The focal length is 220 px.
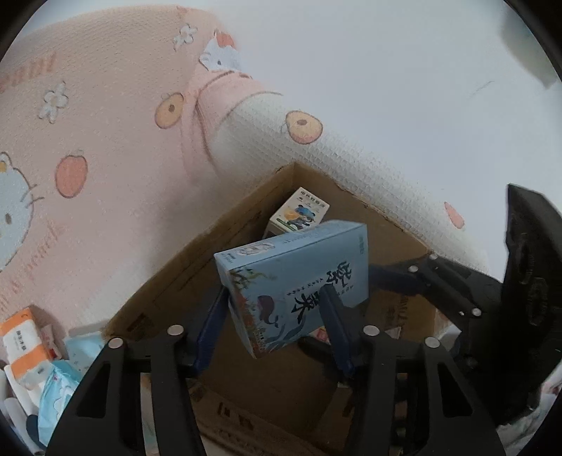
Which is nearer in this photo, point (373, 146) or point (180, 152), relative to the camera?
point (373, 146)

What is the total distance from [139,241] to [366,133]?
1.394 feet

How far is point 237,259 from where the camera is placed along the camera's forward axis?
0.347 ft

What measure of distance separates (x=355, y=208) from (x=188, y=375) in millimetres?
265

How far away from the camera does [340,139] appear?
26.6 centimetres

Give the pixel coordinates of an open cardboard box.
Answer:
(197,266)

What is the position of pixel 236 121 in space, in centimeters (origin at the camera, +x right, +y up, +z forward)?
(-6.4, 17.8, 30.0)

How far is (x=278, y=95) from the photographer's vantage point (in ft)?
0.959

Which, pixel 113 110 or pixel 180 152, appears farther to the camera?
pixel 180 152

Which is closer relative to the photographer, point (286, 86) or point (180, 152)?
point (286, 86)

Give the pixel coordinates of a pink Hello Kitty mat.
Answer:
[88,140]

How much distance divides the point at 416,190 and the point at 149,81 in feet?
1.514

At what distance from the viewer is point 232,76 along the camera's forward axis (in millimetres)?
300

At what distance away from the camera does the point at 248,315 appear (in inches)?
4.07

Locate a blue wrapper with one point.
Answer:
[56, 393]

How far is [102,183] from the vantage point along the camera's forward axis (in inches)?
10.49

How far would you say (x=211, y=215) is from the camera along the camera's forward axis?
41.1 cm

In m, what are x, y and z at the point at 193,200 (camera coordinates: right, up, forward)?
(-0.172, 0.069, 0.415)

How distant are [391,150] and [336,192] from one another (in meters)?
0.110

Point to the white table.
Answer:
[386, 63]

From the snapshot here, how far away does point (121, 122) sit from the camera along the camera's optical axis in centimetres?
25.5
